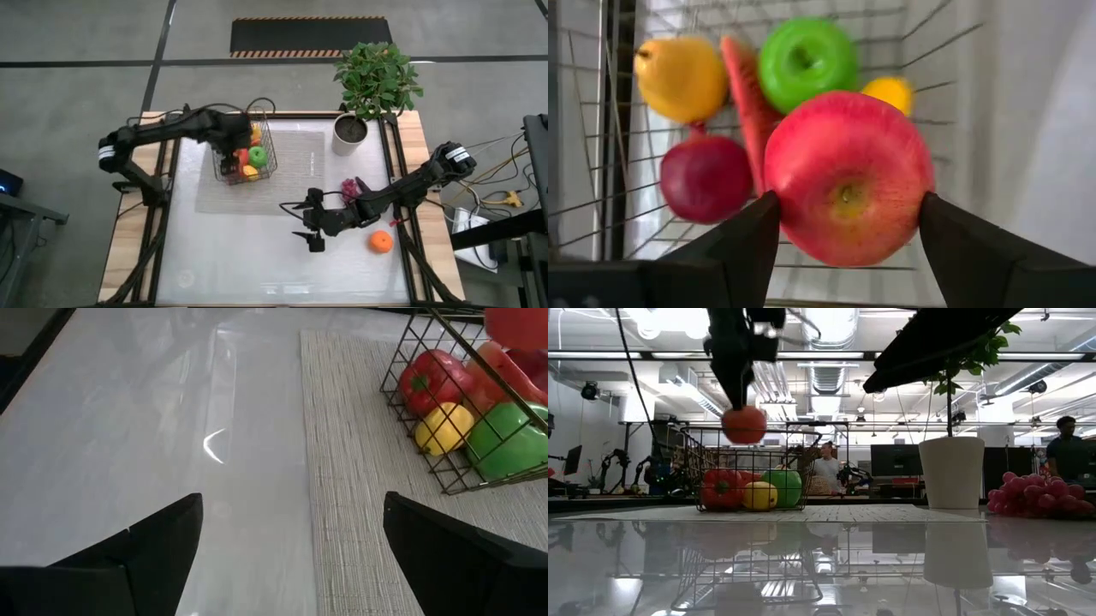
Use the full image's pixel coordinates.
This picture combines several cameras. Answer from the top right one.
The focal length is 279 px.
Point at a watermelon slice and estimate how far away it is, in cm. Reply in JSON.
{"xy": [743, 103], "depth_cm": 20.0}
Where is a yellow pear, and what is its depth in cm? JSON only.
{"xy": [681, 78], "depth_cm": 21.9}
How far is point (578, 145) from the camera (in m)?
0.31
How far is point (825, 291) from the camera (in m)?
0.29
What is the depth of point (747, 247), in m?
0.07
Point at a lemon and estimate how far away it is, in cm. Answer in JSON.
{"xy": [890, 93], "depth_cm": 21.5}
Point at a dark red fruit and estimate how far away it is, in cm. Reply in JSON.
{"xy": [707, 179], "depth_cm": 21.5}
